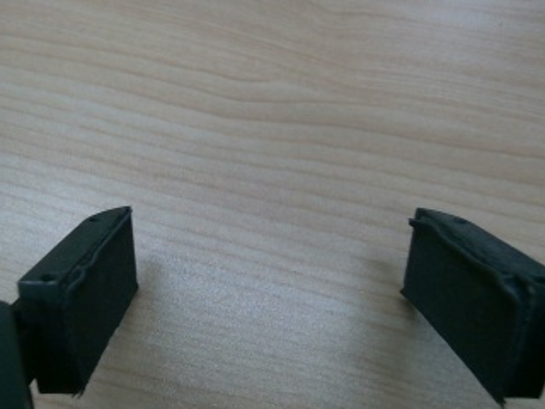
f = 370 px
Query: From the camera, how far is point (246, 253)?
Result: Looks like 10.8 cm.
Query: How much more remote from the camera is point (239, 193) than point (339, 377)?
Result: 2.1 cm more distance.
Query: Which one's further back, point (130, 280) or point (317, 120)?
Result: That would be point (317, 120).
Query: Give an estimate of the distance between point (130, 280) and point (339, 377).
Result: ~5.8 cm
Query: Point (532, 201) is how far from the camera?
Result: Roughly 12.5 cm from the viewpoint.
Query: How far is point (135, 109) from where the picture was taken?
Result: Around 12.8 cm.
